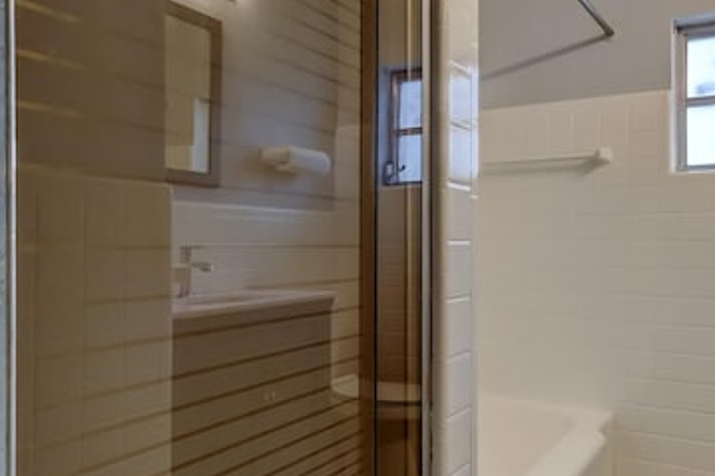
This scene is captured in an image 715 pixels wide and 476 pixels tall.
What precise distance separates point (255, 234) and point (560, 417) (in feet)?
6.17

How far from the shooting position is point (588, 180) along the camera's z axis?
2418 millimetres

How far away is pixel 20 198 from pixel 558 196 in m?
2.20

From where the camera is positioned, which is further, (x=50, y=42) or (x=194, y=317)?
(x=194, y=317)

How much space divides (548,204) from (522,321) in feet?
1.70

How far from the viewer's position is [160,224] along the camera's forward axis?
2.69 ft

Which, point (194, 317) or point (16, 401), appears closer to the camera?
point (16, 401)

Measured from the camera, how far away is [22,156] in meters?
0.64

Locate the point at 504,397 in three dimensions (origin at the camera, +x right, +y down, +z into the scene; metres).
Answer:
(0.64, 0.69, 2.59)

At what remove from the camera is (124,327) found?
2.66ft

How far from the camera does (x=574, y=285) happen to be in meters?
2.46

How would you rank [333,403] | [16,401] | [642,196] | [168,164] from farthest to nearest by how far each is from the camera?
1. [642,196]
2. [333,403]
3. [168,164]
4. [16,401]

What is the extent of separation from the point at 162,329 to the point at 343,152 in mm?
396

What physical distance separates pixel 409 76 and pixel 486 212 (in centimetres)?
171

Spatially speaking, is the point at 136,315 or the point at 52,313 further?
the point at 136,315

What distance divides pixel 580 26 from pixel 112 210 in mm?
2275

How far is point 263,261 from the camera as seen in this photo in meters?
0.92

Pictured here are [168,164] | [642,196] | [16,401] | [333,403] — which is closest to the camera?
[16,401]

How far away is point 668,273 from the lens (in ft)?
7.40

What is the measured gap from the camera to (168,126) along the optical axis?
2.68ft

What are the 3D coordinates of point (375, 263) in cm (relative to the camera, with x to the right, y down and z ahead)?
(4, 4, 105)

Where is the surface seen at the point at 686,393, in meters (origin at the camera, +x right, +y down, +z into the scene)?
(1.26, 0.59, 2.21)

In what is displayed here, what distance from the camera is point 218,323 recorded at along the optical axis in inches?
34.9
